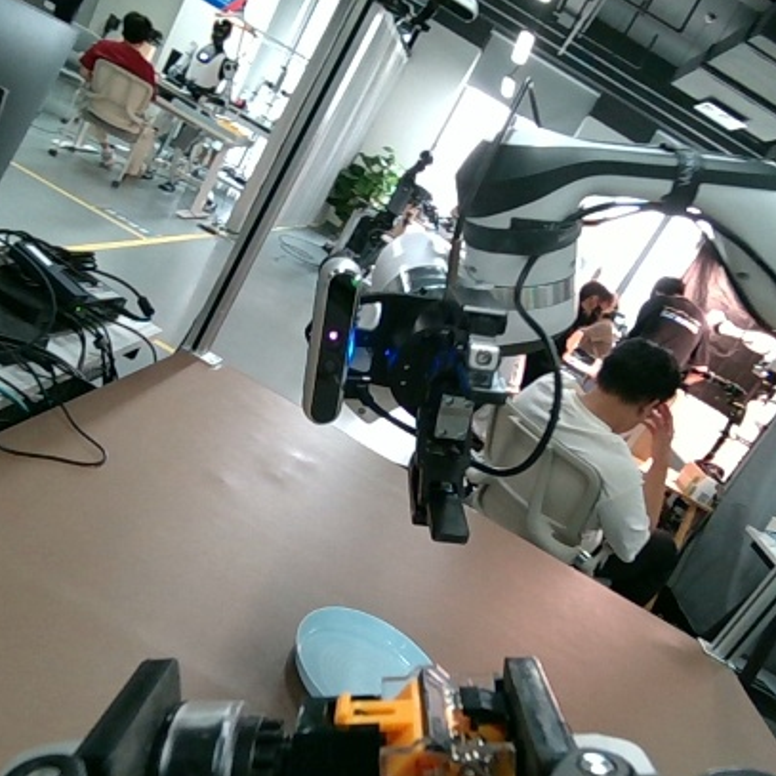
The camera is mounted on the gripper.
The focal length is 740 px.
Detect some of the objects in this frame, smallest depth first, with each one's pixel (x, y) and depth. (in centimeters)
- light blue plate: [338, 649], 82.3 cm
- beige office chair: [551, 504], 214.0 cm

